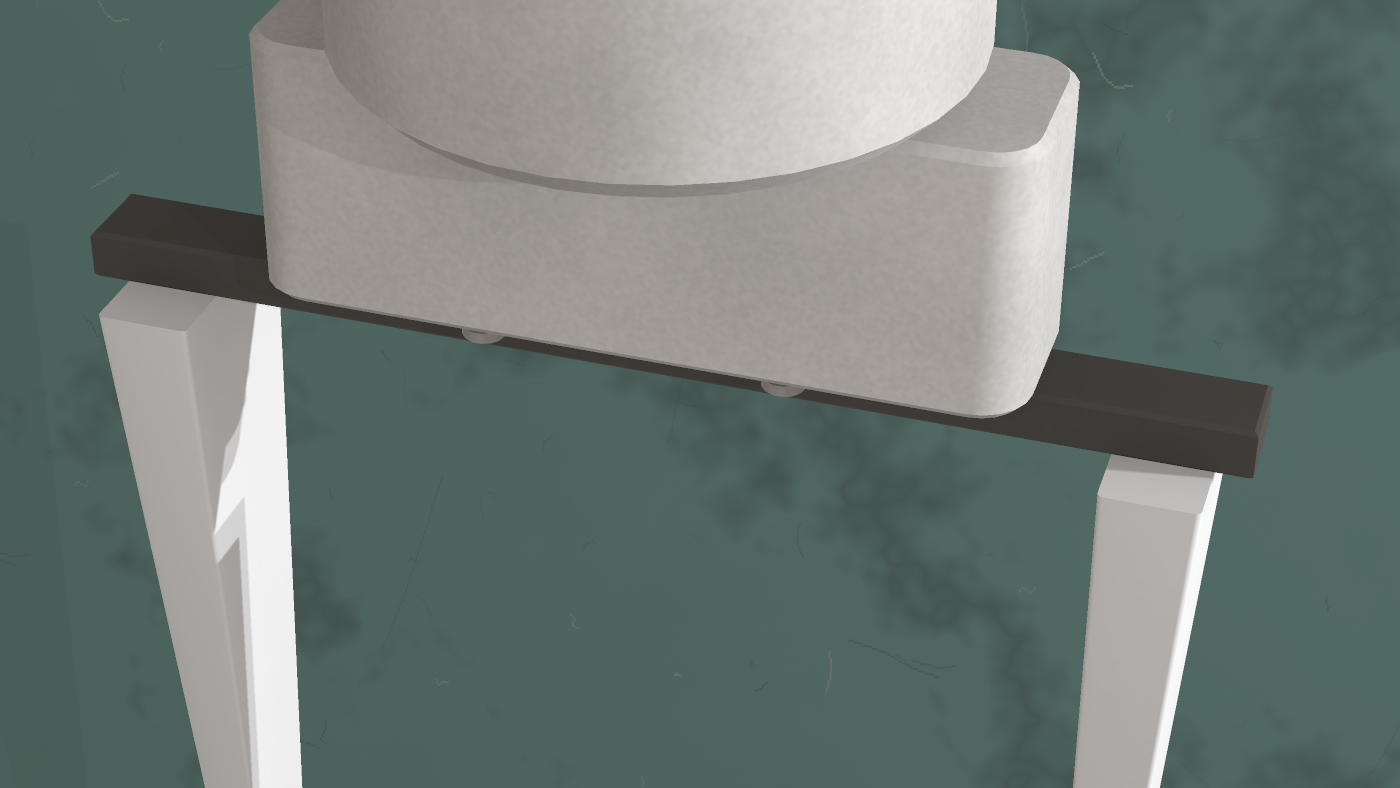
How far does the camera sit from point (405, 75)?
0.29 m

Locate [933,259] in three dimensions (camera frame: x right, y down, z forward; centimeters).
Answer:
(2.3, -1.4, 30.4)

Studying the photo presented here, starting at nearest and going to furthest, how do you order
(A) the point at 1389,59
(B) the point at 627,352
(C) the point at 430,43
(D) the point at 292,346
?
1. (C) the point at 430,43
2. (B) the point at 627,352
3. (A) the point at 1389,59
4. (D) the point at 292,346

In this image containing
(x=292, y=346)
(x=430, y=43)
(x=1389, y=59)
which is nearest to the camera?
(x=430, y=43)

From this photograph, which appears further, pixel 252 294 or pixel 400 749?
pixel 400 749

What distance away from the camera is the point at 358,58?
0.968 feet

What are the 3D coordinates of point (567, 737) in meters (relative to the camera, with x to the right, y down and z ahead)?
(-0.037, 0.095, 0.835)

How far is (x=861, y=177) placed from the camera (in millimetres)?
302

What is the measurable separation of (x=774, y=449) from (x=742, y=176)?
51.1cm

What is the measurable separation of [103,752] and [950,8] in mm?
637

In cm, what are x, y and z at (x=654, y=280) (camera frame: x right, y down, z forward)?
(-0.5, -1.2, 31.6)

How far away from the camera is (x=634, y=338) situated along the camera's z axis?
32.0cm

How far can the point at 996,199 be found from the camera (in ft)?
0.98

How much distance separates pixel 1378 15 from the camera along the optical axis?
0.72 meters

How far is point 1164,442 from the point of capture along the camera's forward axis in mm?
316

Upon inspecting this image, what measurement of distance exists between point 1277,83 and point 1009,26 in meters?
0.07

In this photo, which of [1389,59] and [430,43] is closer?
[430,43]

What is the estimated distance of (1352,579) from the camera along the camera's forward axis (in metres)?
0.76

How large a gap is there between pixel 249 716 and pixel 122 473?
489mm

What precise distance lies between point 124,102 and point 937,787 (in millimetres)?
287

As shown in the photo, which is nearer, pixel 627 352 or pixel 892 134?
pixel 892 134

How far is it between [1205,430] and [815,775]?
1.683 feet

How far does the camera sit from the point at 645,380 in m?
0.80
